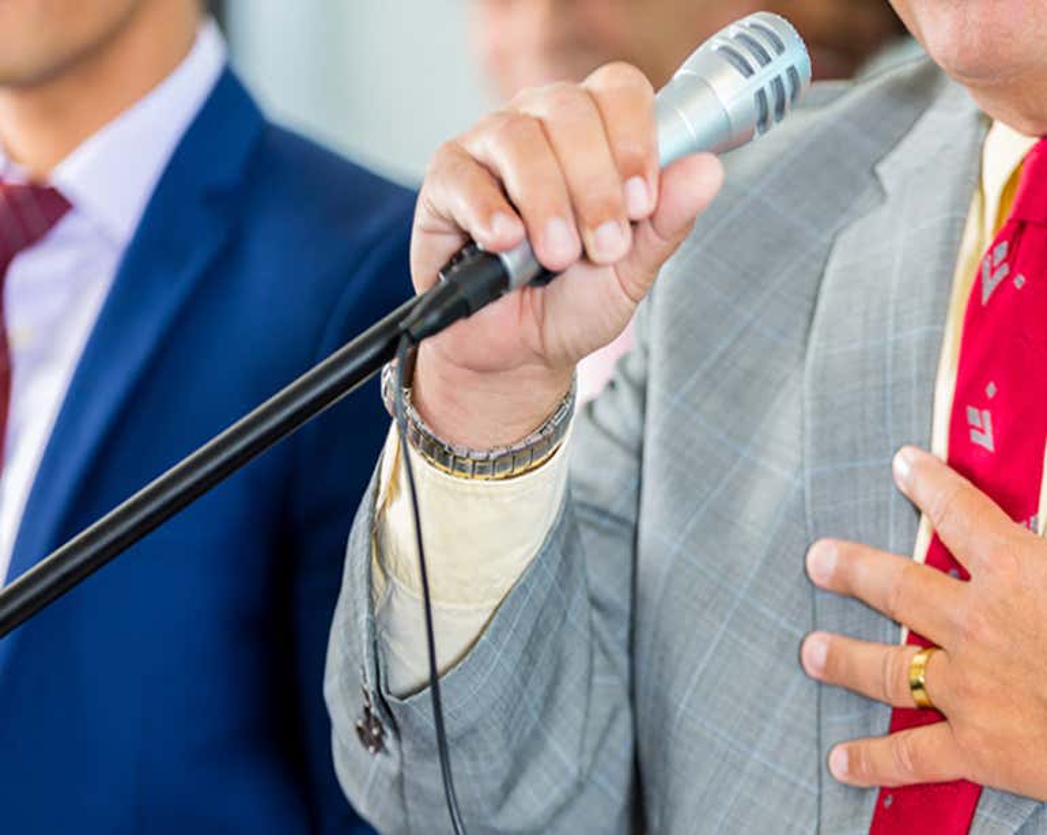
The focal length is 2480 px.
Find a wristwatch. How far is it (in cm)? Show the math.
Position in the image: (475, 457)
Opposite edges: (386, 410), (556, 449)
Apparent size = √((556 − 386)² + (449 − 410)²) = 174 px
Physical size ≈ 6.6 cm
Distance from the camera = focal length × physical size / apparent size = 2480 × 6.6 / 174 = 94.1 cm
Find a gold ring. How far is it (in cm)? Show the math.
Position in the image: (921, 677)
Opposite edges: (919, 706), (922, 649)
Apparent size = √((922 − 919)² + (706 − 649)²) = 57 px
Physical size ≈ 2.2 cm
Distance from the camera = focal length × physical size / apparent size = 2480 × 2.2 / 57 = 95.7 cm
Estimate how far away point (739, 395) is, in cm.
104.4
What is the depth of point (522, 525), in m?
0.962
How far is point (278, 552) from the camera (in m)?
1.119
